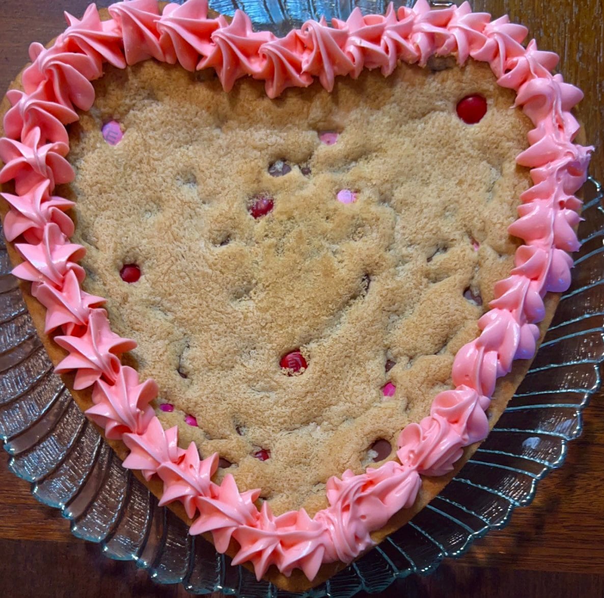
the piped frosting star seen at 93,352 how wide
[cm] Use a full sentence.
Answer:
Width-wise, the piped frosting star seen at 93,352 comes in at 3.0 centimeters.
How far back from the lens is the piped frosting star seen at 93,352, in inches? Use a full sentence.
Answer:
The piped frosting star seen at 93,352 has a depth from the camera of 15.4 inches.
